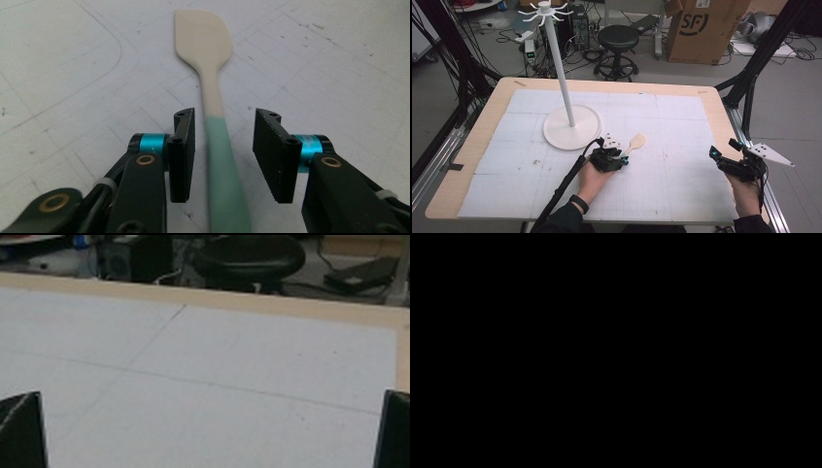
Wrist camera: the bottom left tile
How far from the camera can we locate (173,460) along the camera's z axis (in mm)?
257

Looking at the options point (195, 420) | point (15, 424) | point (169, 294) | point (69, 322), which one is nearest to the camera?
point (15, 424)

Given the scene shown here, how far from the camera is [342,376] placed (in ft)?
1.088

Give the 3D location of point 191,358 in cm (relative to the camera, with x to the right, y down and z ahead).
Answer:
(-1.1, 0.6, 36.1)

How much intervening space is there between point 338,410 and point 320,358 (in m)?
0.068

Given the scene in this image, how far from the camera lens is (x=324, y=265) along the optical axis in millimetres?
2451

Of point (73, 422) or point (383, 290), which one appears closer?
point (73, 422)

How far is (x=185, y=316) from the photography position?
431 millimetres

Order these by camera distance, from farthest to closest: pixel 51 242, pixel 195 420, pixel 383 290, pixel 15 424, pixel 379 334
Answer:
pixel 51 242
pixel 383 290
pixel 379 334
pixel 195 420
pixel 15 424

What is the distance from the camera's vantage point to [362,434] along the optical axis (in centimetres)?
27.5

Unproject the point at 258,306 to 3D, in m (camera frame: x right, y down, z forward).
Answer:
(0.053, -0.045, 0.460)

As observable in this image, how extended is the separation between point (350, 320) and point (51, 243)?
2980 millimetres

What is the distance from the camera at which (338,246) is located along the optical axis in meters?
2.530

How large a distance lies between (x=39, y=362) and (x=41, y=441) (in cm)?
28.9

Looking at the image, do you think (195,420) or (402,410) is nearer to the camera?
(402,410)

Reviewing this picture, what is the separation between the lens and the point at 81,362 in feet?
1.183

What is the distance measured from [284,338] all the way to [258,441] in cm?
13.7

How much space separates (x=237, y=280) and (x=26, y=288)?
74.4cm

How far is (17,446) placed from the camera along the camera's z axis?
0.266ft

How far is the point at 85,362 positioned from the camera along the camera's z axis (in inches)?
14.18

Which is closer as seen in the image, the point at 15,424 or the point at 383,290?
the point at 15,424

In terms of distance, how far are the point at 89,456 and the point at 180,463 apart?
0.056 meters

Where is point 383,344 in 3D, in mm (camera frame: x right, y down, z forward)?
(143, -5, 372)
